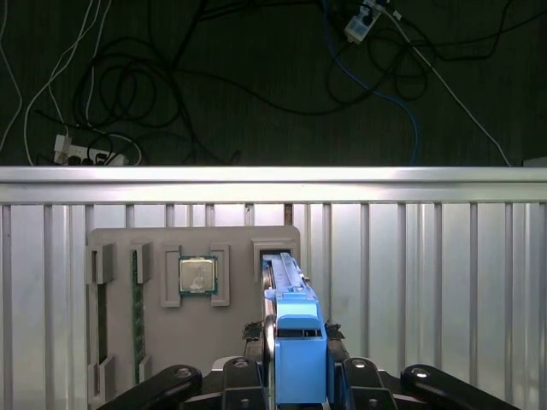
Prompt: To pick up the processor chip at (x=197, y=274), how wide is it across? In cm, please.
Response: 3.5

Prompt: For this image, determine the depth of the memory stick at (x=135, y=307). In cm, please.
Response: 30.7

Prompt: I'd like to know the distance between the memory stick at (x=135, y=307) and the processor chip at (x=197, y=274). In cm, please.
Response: 6.2

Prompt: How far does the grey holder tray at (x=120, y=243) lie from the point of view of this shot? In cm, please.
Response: 32.1

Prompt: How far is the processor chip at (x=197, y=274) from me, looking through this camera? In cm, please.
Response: 31.8

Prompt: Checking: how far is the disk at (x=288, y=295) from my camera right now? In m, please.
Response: 0.152

